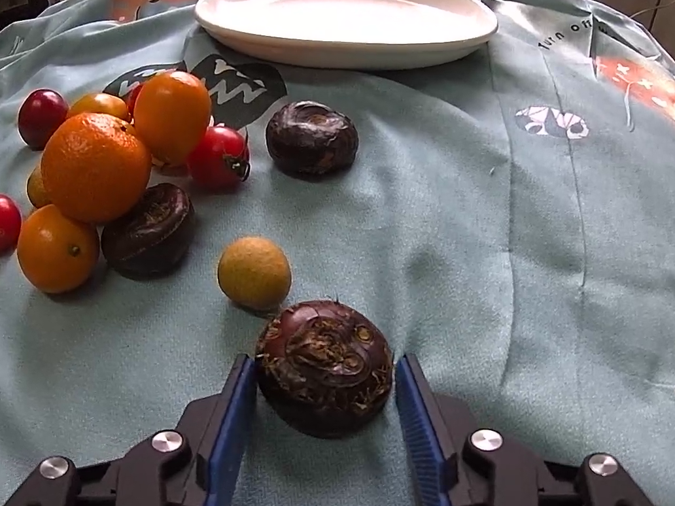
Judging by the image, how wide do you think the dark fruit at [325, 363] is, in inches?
About 1.6 inches
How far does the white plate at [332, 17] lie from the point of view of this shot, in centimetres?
About 31.4 centimetres
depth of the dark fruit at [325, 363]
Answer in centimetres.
About 11.0 centimetres
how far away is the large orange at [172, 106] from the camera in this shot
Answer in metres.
About 0.145 metres
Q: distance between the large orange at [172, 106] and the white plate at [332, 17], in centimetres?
About 24.0 centimetres
